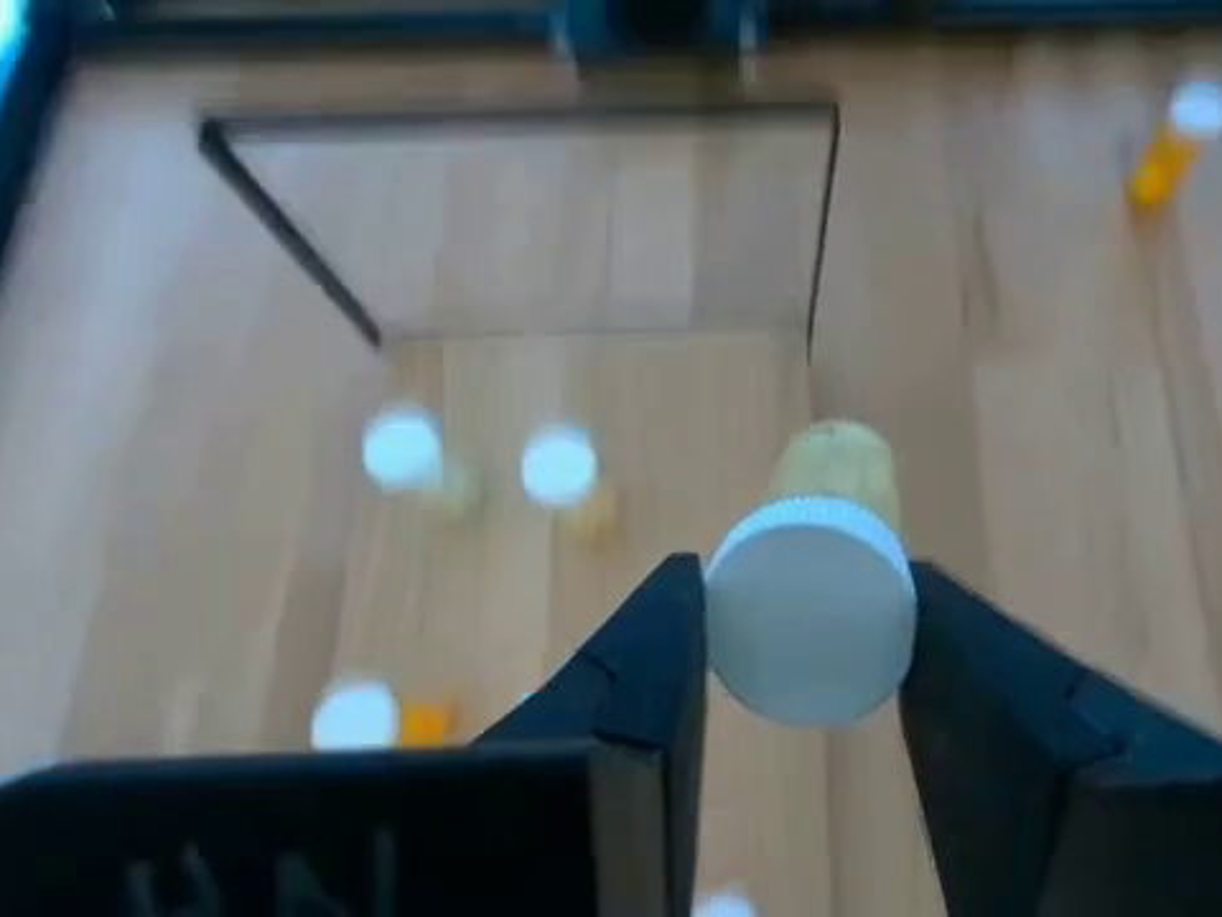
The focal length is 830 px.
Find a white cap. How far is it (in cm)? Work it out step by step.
Pixel: (810, 584)
Edges: (810, 497), (810, 724)
Apparent size = 724 - 497 = 227 px
Real size ≈ 2.8 cm
Depth = focal length · real size / apparent size = 830 · 2.8 / 227 = 10.2 cm
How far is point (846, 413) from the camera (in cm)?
41.4
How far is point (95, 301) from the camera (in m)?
0.448
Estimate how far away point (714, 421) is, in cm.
36.6
